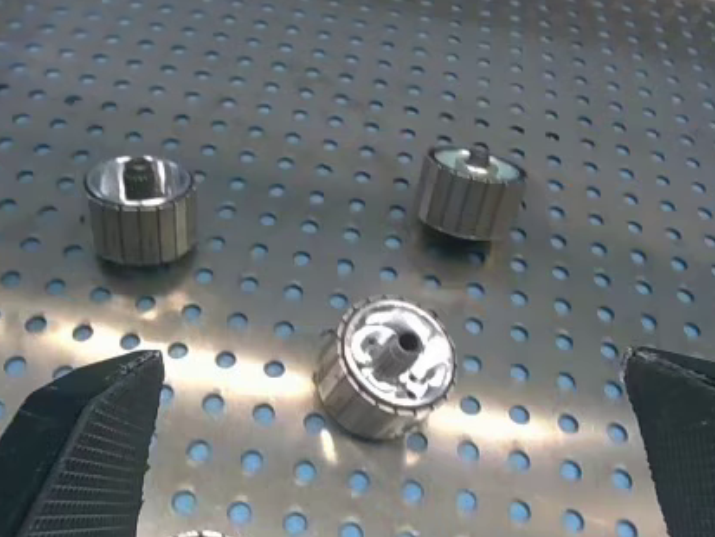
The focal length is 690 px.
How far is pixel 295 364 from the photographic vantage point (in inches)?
8.71

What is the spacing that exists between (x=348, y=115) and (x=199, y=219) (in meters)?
0.092

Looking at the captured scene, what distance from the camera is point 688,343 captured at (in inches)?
9.97

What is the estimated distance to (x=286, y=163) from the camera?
11.17 inches

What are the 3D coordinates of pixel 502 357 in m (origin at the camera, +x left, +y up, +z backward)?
(-0.049, -0.031, -0.236)

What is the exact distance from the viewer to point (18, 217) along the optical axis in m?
0.240

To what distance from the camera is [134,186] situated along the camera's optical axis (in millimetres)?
225

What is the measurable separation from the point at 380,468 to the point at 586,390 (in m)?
0.078

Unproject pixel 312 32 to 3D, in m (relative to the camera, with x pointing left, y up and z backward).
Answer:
(0.023, 0.119, -0.346)

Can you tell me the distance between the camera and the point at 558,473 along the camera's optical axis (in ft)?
0.694

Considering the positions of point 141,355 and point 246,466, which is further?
point 246,466

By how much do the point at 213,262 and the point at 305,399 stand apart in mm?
63

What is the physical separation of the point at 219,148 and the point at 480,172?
10.7 cm

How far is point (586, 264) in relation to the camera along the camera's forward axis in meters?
0.271

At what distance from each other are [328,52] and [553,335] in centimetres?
17.9

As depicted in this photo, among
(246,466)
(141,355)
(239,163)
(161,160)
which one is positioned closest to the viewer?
(141,355)

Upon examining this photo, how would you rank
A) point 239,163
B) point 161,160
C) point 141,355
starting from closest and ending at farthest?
point 141,355
point 161,160
point 239,163

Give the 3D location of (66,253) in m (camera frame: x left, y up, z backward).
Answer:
(0.104, 0.005, -0.236)

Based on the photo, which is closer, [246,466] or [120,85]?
[246,466]

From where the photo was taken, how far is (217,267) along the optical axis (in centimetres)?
24.1

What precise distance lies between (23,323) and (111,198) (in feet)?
0.163

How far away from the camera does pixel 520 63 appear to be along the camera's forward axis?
35.5 cm

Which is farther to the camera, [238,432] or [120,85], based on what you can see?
[120,85]
